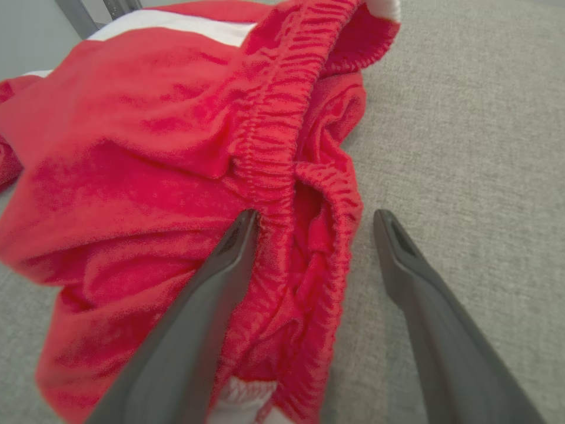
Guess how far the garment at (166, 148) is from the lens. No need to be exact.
Maybe 0.09 m.

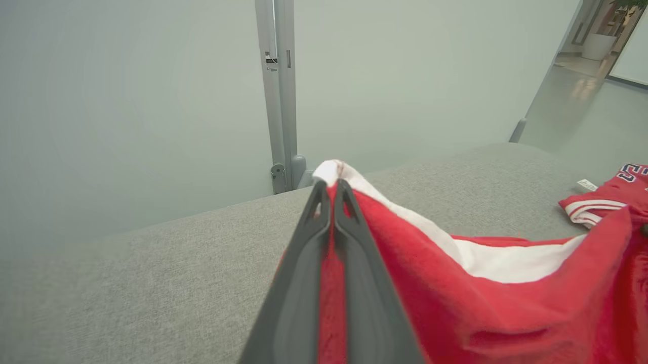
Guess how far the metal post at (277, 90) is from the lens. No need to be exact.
Maybe 0.54 m.

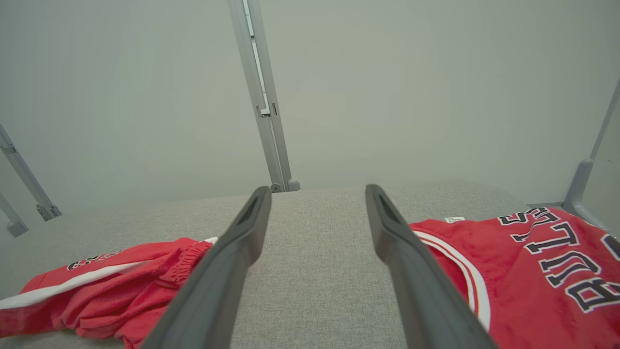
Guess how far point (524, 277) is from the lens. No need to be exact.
Maybe 0.22 m.

